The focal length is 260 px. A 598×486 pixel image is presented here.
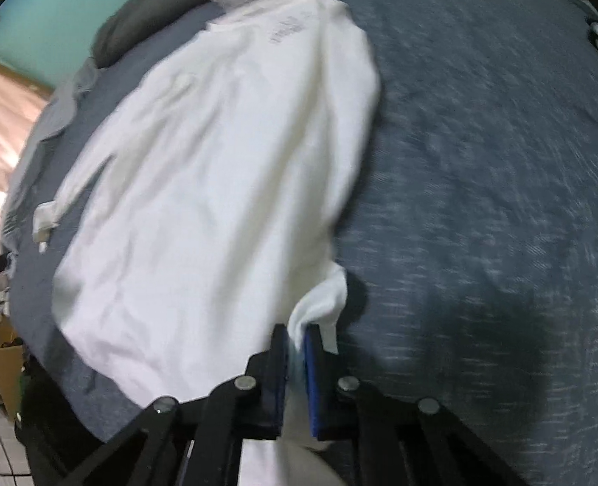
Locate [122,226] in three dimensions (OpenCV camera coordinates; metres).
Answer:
(-0.201, -0.024, 0.246)

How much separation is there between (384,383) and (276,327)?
0.064 meters

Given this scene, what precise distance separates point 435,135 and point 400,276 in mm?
107

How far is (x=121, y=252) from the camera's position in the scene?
0.736ft

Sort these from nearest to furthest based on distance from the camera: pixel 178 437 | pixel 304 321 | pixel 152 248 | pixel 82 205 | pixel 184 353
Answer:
pixel 178 437
pixel 304 321
pixel 184 353
pixel 152 248
pixel 82 205

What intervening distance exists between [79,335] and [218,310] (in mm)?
224

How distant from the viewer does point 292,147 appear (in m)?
0.167

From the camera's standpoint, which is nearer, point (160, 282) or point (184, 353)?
point (184, 353)

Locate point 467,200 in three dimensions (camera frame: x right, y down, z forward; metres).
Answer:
(0.101, -0.028, 0.132)

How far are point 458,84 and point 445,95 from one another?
0.024 metres

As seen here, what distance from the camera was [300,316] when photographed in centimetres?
12.3

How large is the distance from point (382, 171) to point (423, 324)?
98 millimetres

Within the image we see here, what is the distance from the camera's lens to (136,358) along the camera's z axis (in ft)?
0.557

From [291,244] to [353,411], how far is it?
0.097 m

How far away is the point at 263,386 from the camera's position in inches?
3.09

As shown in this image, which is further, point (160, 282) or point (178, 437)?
point (160, 282)

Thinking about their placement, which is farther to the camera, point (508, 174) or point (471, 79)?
point (471, 79)

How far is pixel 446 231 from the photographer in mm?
130

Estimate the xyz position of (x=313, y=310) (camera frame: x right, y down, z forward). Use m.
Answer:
(0.007, 0.033, 0.123)

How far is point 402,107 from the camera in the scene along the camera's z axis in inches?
6.81

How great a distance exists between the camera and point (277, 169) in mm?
164

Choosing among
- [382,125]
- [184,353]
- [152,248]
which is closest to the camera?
[184,353]

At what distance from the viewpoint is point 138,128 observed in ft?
0.906
